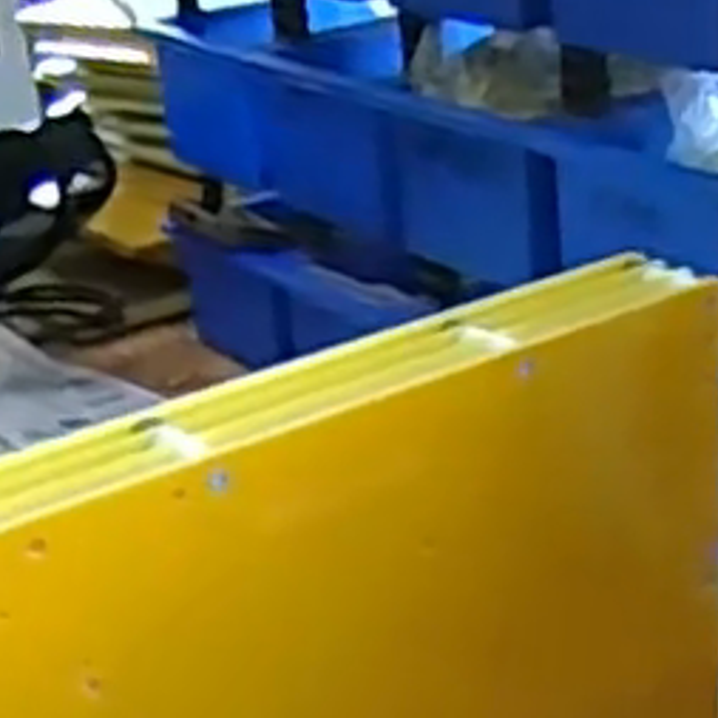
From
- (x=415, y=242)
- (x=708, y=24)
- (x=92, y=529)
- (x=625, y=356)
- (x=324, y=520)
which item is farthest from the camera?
(x=415, y=242)

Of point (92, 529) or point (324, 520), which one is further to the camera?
point (324, 520)

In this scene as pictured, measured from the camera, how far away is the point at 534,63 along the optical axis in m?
0.745

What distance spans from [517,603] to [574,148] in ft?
0.819

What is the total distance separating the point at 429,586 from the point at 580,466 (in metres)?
0.057

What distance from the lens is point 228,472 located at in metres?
0.401

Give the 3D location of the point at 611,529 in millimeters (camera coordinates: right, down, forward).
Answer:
(73, 49, 491)

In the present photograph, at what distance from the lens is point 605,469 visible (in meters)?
0.481

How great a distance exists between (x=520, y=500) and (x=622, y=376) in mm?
46

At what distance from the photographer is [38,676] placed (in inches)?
15.15

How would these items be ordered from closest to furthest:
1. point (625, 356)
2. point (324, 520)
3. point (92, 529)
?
point (92, 529) → point (324, 520) → point (625, 356)

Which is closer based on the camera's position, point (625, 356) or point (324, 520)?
point (324, 520)

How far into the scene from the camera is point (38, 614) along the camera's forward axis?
380mm

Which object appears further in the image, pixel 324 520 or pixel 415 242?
pixel 415 242

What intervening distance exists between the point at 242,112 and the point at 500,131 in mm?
219

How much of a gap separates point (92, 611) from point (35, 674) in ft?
0.060

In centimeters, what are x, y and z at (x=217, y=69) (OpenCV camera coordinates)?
(-7.2, -14.7, 89.9)

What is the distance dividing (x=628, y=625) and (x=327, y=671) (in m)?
0.110

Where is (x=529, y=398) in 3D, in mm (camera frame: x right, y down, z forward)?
(45, 11, 454)

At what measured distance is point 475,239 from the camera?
2.406 ft

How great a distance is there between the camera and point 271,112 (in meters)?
0.853

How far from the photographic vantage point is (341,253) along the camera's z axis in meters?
0.907

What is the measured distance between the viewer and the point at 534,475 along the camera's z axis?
1.520 feet
